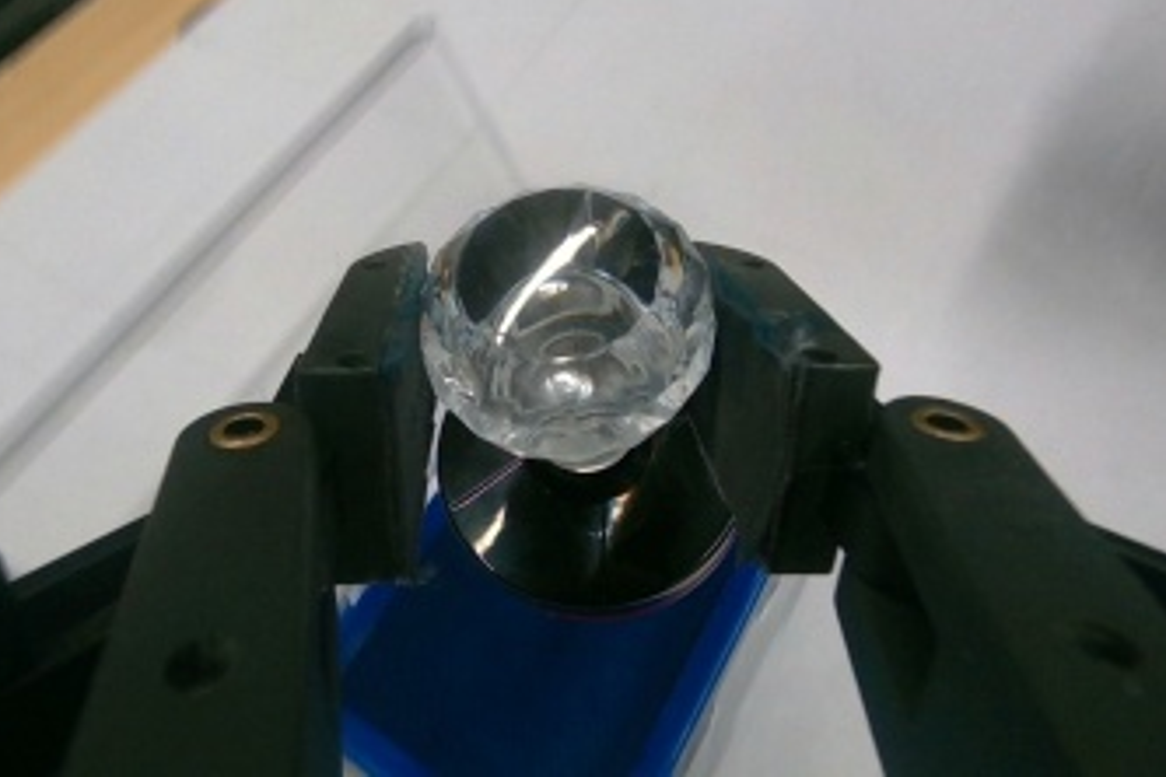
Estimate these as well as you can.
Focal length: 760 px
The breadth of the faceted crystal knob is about 4 centimetres.
